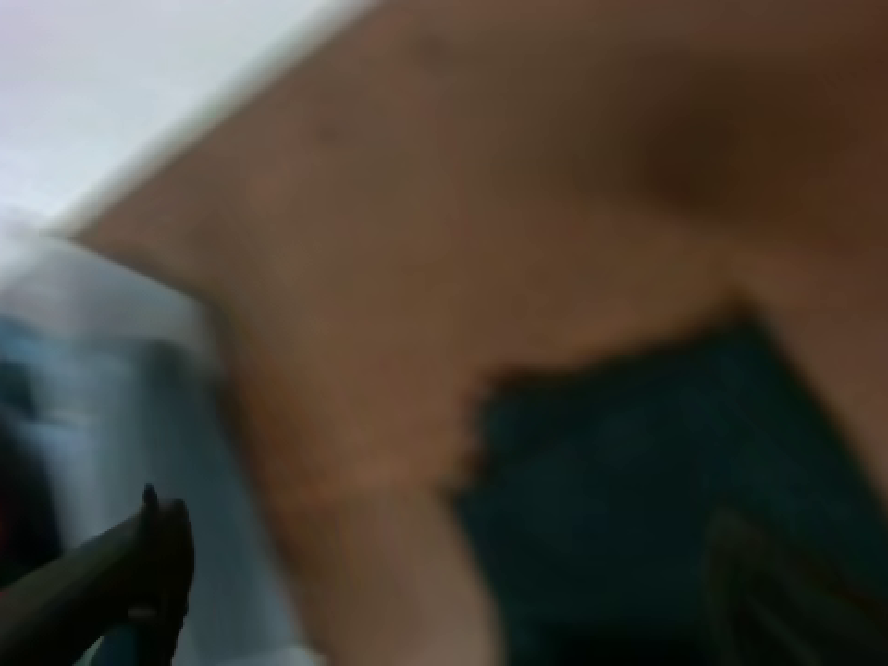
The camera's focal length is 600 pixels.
distance from fingertips to the navy garment at (681, 433)	23 centimeters
